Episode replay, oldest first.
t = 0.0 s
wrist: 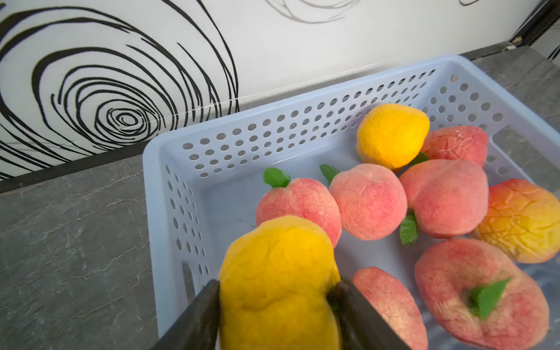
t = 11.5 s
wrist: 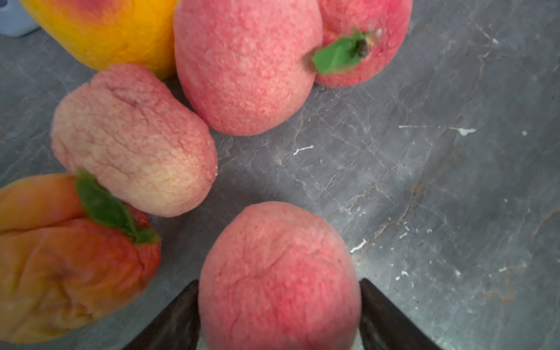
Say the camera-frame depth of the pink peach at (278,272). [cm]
I'd say 6.5 centimetres.
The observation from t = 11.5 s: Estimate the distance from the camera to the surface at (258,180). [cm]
The camera is 13.3 centimetres from the surface at (258,180).
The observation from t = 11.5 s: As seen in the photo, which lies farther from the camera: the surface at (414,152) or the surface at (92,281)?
The surface at (414,152) is further.
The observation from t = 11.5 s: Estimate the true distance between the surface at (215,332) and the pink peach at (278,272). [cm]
Around 2.9 centimetres, point to point.
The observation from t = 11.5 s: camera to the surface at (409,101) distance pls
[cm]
The depth is 15.3 centimetres.
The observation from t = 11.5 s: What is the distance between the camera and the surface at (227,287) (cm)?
6.7 centimetres.
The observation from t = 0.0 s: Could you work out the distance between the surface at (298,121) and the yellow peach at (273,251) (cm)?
Somewhere around 14.9 centimetres.
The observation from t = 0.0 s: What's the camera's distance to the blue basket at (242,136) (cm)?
I'd estimate 18.9 centimetres.
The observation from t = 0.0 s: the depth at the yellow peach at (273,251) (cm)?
It's roughly 8.2 centimetres from the lens.
